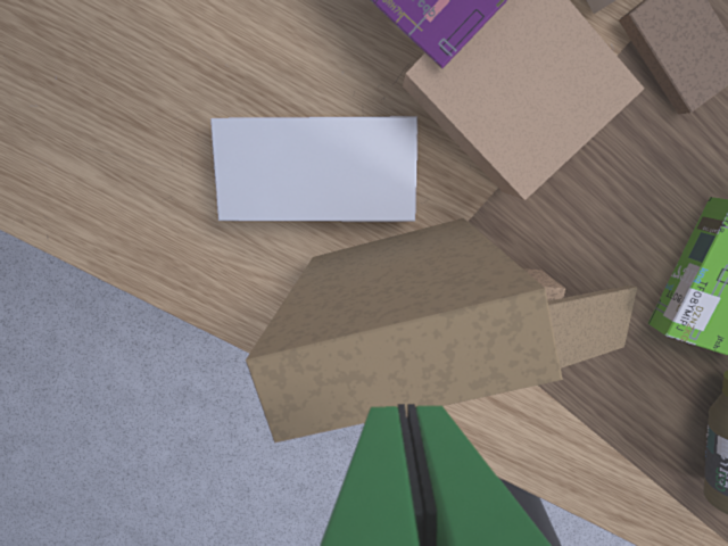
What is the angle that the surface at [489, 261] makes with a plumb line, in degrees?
Approx. 0 degrees.
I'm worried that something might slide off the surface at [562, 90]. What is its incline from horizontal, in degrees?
Approx. 0 degrees.
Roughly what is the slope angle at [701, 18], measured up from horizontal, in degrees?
Approx. 0 degrees.
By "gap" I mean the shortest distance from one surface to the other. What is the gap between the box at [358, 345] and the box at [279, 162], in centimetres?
Approx. 1.0 centimeters.
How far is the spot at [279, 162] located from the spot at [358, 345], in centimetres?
Approx. 17.7 centimeters.
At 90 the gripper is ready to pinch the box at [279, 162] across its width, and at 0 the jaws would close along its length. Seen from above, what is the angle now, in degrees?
Approx. 1 degree.
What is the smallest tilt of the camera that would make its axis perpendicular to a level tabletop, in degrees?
Approx. 14 degrees.
